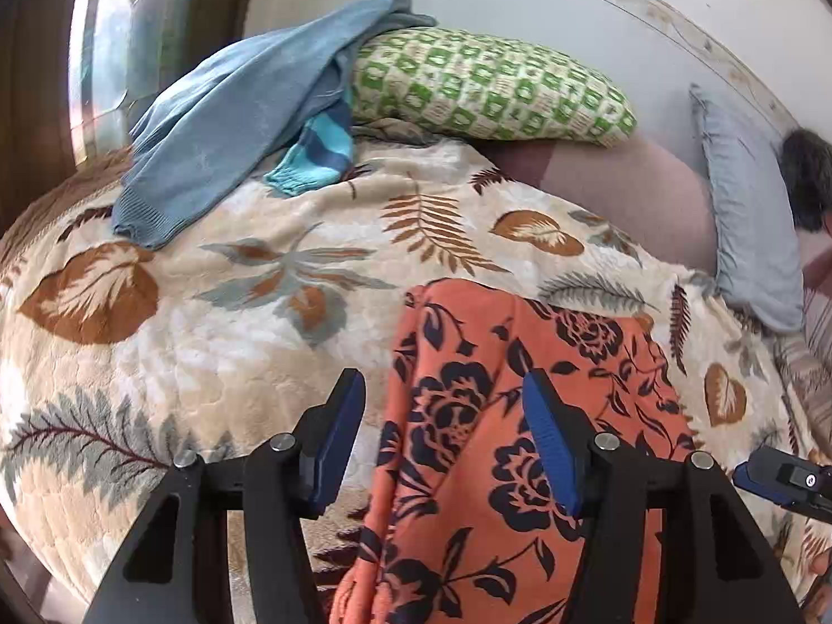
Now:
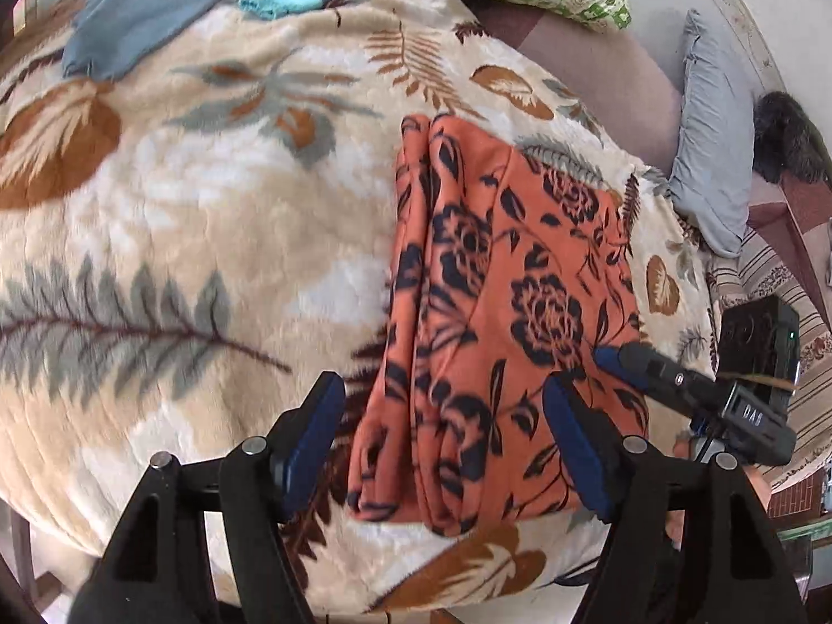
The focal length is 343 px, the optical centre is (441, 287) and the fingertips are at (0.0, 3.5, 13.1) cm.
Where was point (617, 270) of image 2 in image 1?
[653, 398]
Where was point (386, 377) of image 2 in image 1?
[361, 540]
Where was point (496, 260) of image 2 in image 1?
[482, 428]
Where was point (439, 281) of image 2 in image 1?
[408, 456]
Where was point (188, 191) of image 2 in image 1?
[209, 361]
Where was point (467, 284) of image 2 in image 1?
[436, 458]
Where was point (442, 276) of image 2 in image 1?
[410, 452]
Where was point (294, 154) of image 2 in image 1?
[303, 333]
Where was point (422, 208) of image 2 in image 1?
[397, 386]
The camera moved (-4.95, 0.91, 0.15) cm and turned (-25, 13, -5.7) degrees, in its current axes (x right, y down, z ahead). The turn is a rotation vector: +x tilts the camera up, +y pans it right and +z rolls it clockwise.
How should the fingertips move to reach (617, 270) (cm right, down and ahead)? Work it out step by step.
In image 1: (653, 398)
Lens distortion: too large to triangulate
Estimated depth ≈ 27.2 cm
Right of the camera ≈ 15.4 cm
Down from the camera ≈ -1.4 cm
From the fingertips = (right, down, depth) - fingertips = (15.4, -1.4, 27.2) - (0.0, 3.5, 13.1) = (15.4, -4.9, 14.1) cm
If I closed now, would that point be between the fingertips? no
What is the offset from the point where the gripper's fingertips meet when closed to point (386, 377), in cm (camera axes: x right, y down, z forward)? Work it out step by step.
In image 1: (361, 540)
Lens distortion: too large to triangulate
Estimated depth ≈ 14.6 cm
Right of the camera ≈ -2.4 cm
Down from the camera ≈ 4.0 cm
From the fingertips = (right, down, depth) - fingertips = (-2.4, 4.0, 14.6) - (0.0, 3.5, 13.1) = (-2.4, 0.5, 1.5) cm
If I closed now, would that point be between the fingertips? maybe
